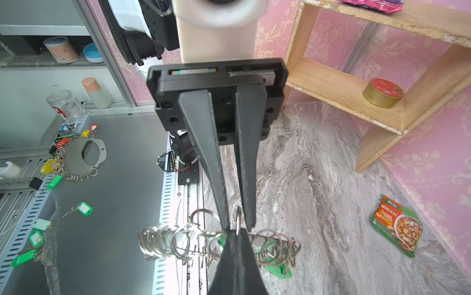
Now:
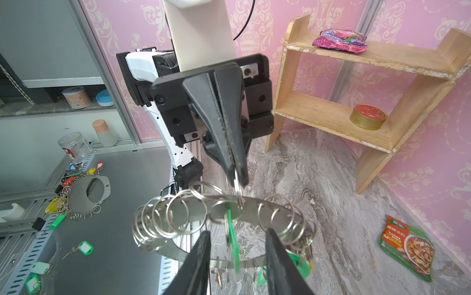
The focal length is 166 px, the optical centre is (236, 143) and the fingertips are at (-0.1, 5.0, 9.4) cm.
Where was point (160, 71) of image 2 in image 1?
[151, 24]
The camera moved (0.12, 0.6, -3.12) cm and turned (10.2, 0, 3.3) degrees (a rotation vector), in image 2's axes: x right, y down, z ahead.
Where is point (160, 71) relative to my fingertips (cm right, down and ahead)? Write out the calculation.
Match in image 1: (151, 24)
Lens distortion: small
Without the rotation = (151, 24) rotated by (-10.2, 0, -3.3) degrees = (154, 68)
Disparity in x = 154 - 160 = -6 px, too small to triangulate
Depth by eye ≈ 26.7 cm
Right of the camera ≈ -12.3 cm
Down from the camera ≈ -10.9 cm
From the fingertips = (right, down, depth) - fingertips = (-12.3, -10.9, 26.7) - (-0.1, 5.0, 9.4) = (-12.2, -15.9, 17.3) cm
Between the fingers? no
